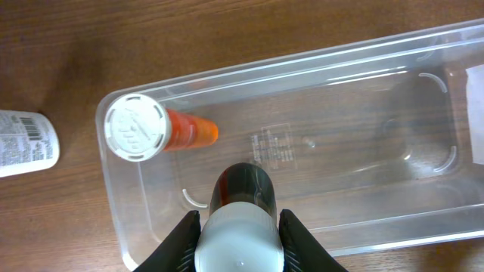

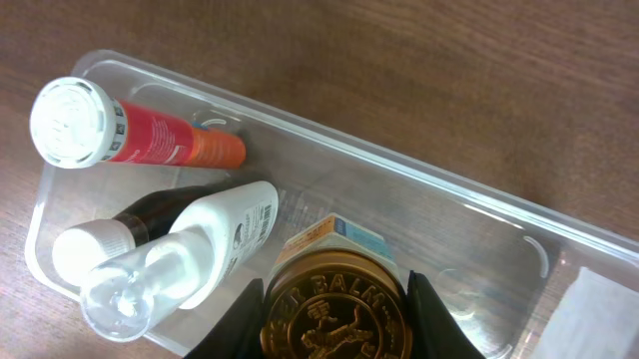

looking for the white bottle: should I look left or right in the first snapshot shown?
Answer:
left
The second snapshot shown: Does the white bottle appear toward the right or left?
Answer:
left
